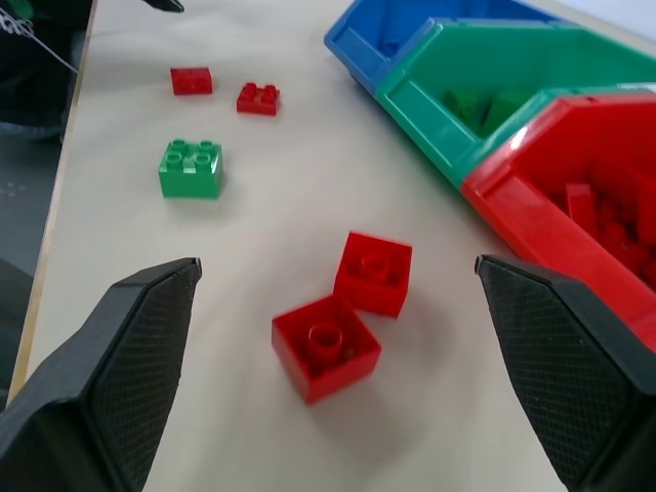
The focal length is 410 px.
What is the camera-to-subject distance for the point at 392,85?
11.81 inches

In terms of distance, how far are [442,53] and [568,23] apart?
13.6 centimetres

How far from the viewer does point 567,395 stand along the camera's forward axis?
0.069 metres

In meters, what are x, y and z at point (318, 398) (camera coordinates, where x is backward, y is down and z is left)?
(-0.161, 0.061, 0.001)

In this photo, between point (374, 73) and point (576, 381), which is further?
point (374, 73)

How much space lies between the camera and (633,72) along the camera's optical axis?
0.309 m

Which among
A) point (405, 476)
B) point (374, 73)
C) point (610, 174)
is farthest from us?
point (374, 73)

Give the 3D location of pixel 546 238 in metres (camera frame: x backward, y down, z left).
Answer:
(-0.193, -0.003, -0.108)

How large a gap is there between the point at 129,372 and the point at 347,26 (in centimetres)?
37.1

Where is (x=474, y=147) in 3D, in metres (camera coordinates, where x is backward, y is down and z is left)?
(-0.238, -0.058, -0.090)

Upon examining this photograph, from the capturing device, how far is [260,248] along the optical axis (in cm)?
22.7

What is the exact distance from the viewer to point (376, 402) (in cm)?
16.6

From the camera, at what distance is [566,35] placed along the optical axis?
12.74 inches

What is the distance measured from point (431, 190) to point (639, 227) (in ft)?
0.389

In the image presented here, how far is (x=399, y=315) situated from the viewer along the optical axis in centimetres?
18.9

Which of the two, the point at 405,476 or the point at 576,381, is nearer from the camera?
the point at 576,381

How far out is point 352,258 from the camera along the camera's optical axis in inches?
7.56

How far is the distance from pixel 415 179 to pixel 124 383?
0.825ft

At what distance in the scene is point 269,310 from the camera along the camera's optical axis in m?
0.196

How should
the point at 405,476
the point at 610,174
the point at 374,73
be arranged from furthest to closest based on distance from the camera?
the point at 374,73, the point at 610,174, the point at 405,476

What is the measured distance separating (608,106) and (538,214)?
75mm

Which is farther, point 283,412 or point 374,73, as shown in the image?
point 374,73

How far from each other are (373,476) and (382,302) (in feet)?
0.230
